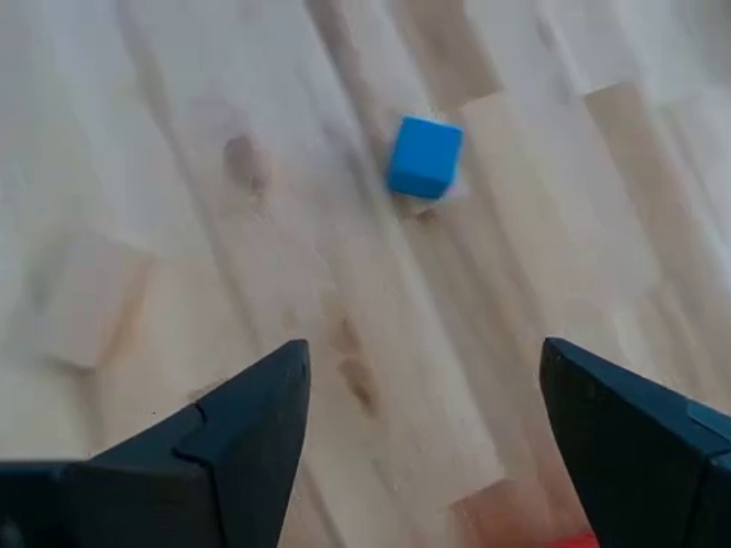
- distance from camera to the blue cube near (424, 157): 10 in
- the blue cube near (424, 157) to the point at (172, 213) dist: 5 in
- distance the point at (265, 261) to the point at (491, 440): 6 in
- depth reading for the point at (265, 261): 10 in
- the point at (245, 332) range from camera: 10 in
